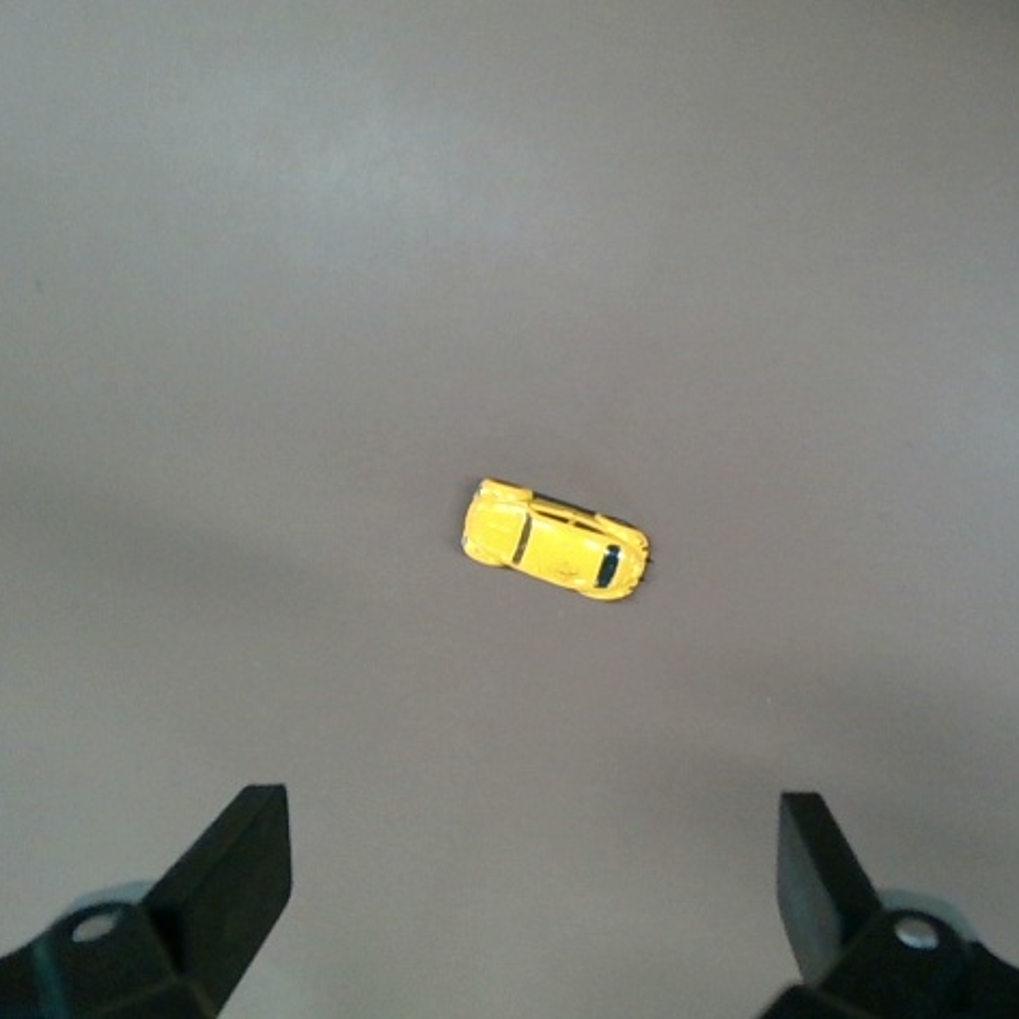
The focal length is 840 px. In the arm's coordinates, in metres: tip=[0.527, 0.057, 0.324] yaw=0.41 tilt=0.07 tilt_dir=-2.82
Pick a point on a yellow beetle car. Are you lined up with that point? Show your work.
Yellow beetle car: pixel (582, 550)
Spot straight below the gripper: (610, 552)
Error right in the picture ≈ -0.015 m
Error up in the picture ≈ 0.002 m
Picture right, in the arm's axes = (cos(yaw), sin(yaw)) = (cos(0.41), sin(0.41)) = (0.917, 0.399)
Picture up, in the arm's axes = (-sin(yaw), cos(yaw)) = (-0.399, 0.917)
Move = error right * picture right + error up * picture up = -0.015 * (0.917, 0.399) + 0.002 * (-0.399, 0.917) = (-0.015, -0.004) m
New position = tip + move = (0.527, 0.057) + (-0.015, -0.004) = (0.512, 0.053) m
Distance to move = sqrt((-0.015)^2 + (-0.004)^2) = 0.016 m
Lined up (within 0.02 m)? 0.016 < 0.02, so yes
